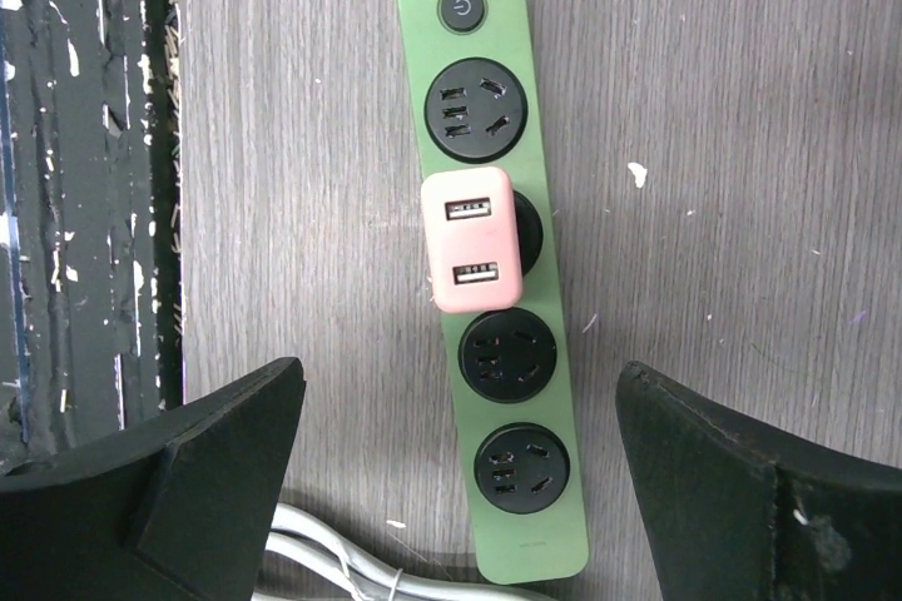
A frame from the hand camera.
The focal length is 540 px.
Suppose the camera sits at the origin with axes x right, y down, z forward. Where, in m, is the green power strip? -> 0.026, 0.094, 0.212
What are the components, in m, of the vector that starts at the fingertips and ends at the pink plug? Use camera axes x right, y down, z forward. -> 0.003, -0.048, 0.000
